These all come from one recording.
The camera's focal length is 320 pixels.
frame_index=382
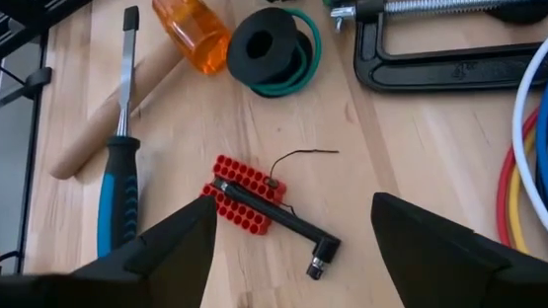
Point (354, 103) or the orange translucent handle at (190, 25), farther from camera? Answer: orange translucent handle at (190, 25)
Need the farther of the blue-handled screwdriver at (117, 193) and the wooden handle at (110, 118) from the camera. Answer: wooden handle
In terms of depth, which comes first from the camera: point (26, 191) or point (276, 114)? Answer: point (276, 114)
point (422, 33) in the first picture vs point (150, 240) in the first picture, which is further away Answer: point (422, 33) in the first picture
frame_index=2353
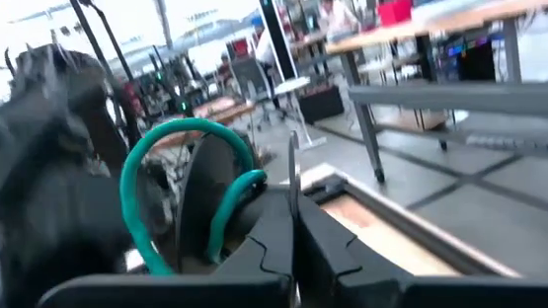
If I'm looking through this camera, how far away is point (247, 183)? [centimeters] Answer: 12.4
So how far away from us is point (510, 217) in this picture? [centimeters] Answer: 150.8
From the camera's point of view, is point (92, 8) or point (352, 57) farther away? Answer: point (92, 8)
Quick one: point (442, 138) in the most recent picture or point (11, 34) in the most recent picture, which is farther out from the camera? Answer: point (11, 34) in the most recent picture
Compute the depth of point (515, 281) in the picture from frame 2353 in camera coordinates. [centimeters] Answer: 3.6
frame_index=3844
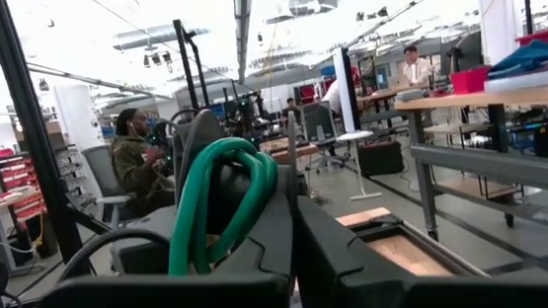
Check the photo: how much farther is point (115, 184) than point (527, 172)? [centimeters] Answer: 134.9
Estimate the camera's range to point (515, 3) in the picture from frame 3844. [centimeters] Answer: 372.5
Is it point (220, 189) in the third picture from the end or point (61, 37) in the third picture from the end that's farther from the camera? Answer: point (61, 37) in the third picture from the end
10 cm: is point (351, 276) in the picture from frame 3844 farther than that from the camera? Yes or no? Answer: No
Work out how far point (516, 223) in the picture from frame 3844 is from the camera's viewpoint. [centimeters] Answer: 230.9
